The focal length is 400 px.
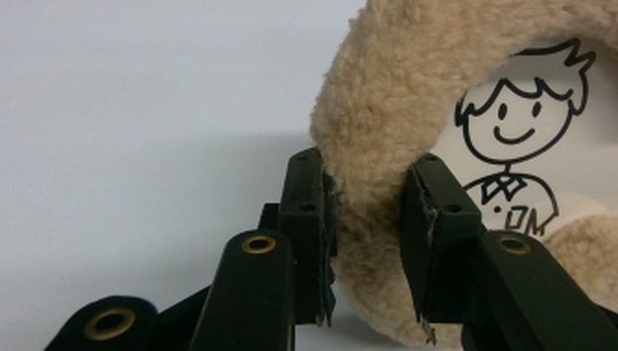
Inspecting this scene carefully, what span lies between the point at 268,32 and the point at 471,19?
213mm

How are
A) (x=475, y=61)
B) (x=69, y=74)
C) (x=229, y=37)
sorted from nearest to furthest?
(x=475, y=61)
(x=69, y=74)
(x=229, y=37)

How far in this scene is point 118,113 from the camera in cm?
20.4

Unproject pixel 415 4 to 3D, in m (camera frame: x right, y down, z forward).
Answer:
(0.022, -0.035, 0.082)

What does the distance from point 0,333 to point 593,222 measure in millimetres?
201

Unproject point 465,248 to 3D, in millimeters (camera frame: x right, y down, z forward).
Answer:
(30, 14, 75)

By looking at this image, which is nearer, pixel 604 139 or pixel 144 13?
pixel 604 139

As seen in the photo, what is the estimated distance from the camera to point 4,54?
22.2 cm

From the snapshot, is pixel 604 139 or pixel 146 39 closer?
pixel 604 139

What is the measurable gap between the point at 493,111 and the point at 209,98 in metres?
0.16

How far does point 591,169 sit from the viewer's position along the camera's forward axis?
0.406 ft

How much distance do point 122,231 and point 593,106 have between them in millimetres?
168

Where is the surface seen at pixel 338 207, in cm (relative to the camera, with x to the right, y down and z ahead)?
(0.7, 0.8, 9.5)

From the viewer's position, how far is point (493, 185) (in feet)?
0.39

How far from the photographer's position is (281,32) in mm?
276

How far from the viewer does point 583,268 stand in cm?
13.0

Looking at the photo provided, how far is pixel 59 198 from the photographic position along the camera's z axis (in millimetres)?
168

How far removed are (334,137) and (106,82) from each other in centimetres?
17.5

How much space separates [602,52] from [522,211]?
5.3 centimetres

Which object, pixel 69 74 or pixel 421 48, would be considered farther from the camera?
pixel 69 74

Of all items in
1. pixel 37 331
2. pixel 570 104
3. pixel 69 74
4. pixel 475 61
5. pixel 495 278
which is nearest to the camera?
pixel 495 278

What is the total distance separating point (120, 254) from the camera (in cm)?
15.6

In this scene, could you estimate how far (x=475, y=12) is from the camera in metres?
0.08
